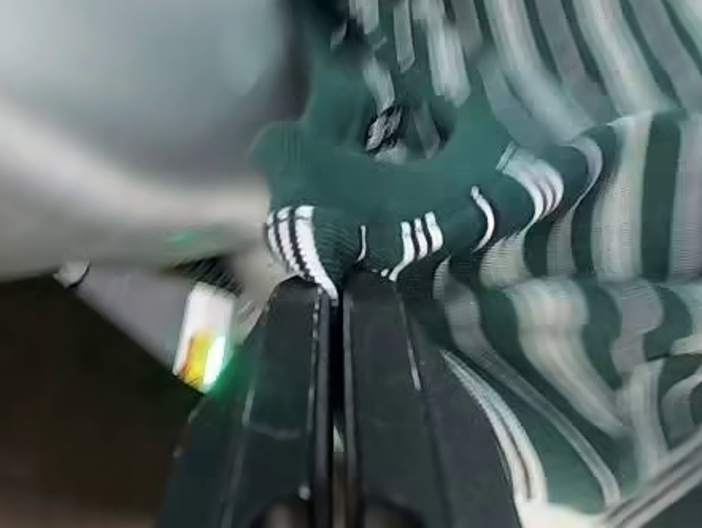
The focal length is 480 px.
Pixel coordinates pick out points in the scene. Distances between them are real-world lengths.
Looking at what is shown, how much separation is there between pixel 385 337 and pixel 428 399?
11mm

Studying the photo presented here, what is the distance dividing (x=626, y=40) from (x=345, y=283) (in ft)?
0.64

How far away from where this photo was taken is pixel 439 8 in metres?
0.24

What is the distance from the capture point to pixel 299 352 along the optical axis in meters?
0.07

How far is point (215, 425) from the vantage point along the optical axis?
57 millimetres

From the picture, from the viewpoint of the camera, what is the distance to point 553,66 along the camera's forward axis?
0.694 feet

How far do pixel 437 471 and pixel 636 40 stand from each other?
0.708 feet

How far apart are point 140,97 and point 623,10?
200 mm

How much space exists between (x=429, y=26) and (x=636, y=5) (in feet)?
0.28

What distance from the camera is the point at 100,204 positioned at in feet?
0.49

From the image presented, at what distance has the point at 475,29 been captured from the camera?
0.23 m

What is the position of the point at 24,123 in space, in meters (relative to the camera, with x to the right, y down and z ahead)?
(-0.088, -0.038, 0.125)

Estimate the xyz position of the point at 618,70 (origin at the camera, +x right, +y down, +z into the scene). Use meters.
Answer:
(0.107, -0.077, 0.201)

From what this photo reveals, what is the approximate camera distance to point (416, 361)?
0.214ft

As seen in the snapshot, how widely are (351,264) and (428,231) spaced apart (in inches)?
1.37

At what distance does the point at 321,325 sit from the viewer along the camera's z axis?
0.07m

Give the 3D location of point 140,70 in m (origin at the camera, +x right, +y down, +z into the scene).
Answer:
(-0.064, -0.059, 0.144)

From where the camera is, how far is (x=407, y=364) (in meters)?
0.07
